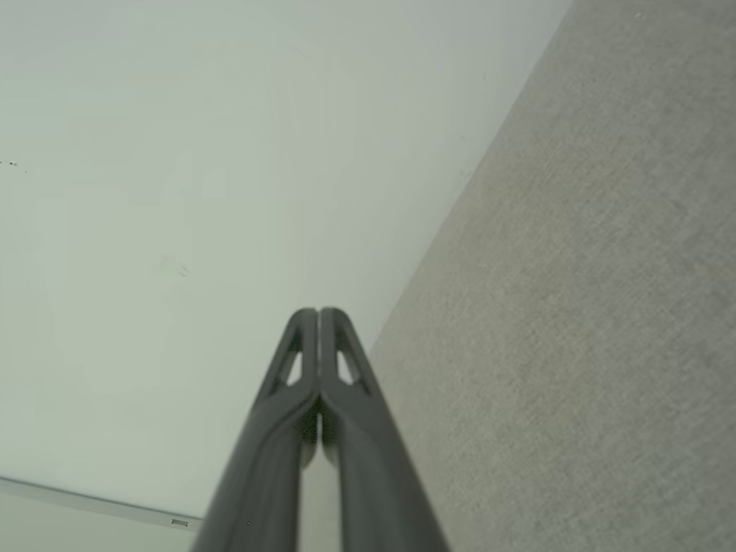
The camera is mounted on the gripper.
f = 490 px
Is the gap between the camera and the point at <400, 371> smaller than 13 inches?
no
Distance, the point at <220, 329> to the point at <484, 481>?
22.3 inches
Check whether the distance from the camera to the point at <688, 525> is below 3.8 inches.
no
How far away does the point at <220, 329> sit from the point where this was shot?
29.2 inches
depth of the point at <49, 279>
26.6 inches
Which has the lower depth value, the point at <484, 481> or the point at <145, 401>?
the point at <484, 481>
